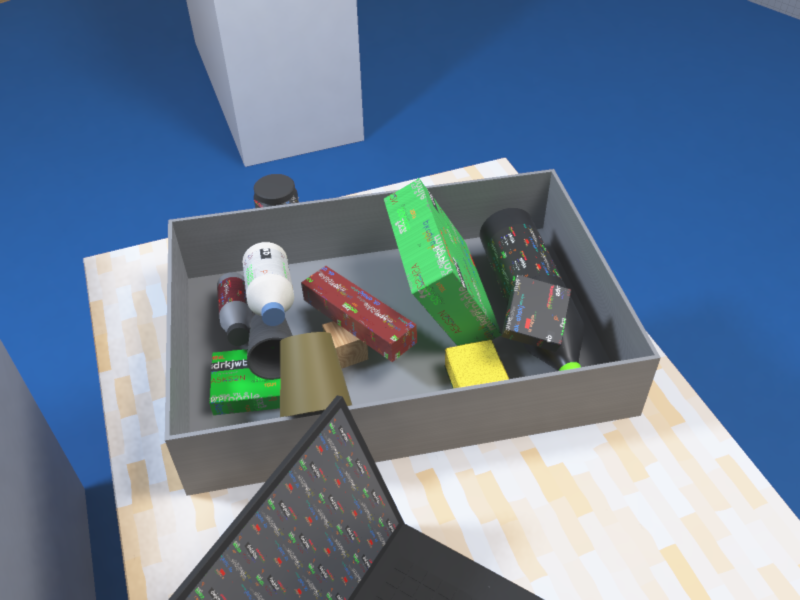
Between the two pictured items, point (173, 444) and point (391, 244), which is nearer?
point (173, 444)

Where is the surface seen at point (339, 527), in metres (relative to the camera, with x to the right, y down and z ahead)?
(-0.065, 0.243, 0.835)

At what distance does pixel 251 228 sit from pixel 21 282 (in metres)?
1.26

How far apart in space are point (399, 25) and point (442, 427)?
100.68 inches

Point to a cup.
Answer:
[310, 374]

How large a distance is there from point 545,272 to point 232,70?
149.2 cm

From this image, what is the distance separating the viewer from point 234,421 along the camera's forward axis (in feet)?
3.44

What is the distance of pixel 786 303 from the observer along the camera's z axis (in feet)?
6.76

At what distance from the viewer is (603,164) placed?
2.50m

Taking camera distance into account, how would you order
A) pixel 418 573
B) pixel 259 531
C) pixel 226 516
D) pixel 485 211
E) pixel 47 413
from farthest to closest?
pixel 47 413 > pixel 485 211 > pixel 226 516 > pixel 418 573 > pixel 259 531

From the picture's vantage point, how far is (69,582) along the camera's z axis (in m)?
1.36

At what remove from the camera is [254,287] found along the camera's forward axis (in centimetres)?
103.6

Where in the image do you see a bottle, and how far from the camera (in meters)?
(234,308), 1.101 meters

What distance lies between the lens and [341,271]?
4.110ft

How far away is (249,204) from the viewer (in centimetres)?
238.4

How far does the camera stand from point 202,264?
1.23 metres

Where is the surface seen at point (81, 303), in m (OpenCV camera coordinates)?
(-0.852, 0.009, 2.095)

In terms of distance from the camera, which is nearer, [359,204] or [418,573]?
[418,573]

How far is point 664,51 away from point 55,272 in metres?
2.32
